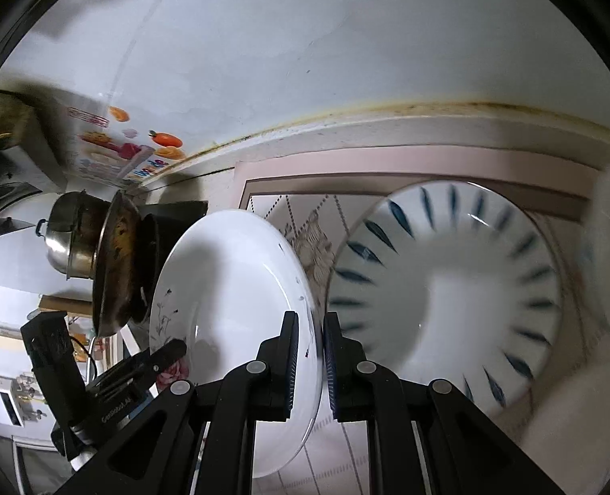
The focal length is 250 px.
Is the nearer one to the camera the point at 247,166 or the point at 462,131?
the point at 462,131

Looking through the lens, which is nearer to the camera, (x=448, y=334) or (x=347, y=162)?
(x=448, y=334)

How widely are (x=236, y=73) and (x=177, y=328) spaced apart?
0.738 ft

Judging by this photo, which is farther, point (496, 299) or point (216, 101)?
point (216, 101)

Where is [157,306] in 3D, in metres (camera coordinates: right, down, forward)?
(-0.141, 0.055, 0.201)

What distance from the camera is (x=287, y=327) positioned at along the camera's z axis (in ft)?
0.319

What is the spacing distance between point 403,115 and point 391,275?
127 millimetres

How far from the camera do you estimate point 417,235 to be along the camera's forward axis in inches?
7.22

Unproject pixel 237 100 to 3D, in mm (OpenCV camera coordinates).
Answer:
(-58, -127, 179)

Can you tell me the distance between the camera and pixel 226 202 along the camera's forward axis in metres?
0.360

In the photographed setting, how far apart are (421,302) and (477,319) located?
0.047 meters

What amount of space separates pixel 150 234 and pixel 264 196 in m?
0.269

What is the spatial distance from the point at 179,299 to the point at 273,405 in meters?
0.180

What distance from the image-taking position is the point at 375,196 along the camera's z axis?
0.214 m

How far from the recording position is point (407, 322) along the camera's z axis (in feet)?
0.573

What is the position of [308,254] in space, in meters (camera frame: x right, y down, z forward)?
(0.003, 0.007, 0.248)

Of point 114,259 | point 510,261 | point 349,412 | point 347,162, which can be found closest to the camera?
point 349,412

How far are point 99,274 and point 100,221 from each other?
1.537 ft

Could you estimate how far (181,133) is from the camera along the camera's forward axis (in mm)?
258

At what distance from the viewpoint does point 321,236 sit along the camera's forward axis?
24.2 cm

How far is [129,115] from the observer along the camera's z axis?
205 mm

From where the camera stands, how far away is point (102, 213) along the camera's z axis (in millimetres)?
595

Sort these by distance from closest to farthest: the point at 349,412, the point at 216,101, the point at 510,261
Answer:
the point at 349,412
the point at 510,261
the point at 216,101
